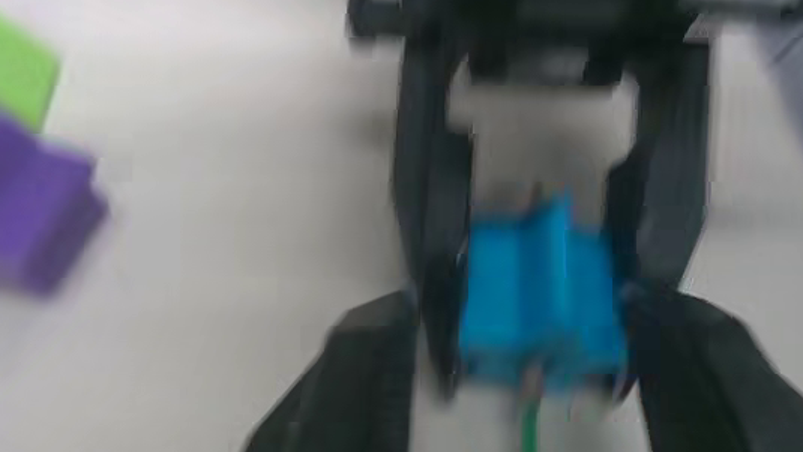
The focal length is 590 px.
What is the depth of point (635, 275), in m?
0.110
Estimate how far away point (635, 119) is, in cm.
12.4
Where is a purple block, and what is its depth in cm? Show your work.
Pixel: (45, 209)
Edge pixels: (47, 146), (47, 292)
Span in pixels = 292 - 146 = 146 px
True span ~ 3.2 cm
Depth = focal length * true span / span in pixels = 590 * 3.2 / 146 = 12.9 cm
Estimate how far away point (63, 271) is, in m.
0.134
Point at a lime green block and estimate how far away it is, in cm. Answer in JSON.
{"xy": [23, 66], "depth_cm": 15.9}
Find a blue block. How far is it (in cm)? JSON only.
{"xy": [539, 298], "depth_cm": 10.8}
